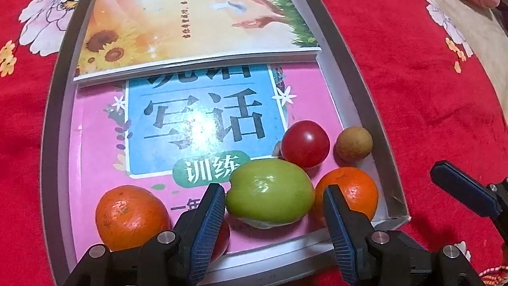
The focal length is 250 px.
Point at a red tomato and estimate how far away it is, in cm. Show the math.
Location: (305, 143)
Endpoints: (285, 132), (327, 156)
Size in the image = sqrt((327 - 285)**2 + (156 - 132)**2) = 48 px
True size ~ 3.1 cm
Depth = focal length * true size / size in the image = 250 * 3.1 / 48 = 16.1 cm
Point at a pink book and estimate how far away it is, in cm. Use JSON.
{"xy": [202, 125], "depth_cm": 16.1}
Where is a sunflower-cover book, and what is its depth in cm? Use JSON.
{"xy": [186, 13], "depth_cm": 18.7}
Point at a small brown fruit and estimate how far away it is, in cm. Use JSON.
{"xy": [354, 144], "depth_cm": 16.3}
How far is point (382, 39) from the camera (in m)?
0.248
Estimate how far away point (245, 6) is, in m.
0.209
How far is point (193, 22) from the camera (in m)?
0.184
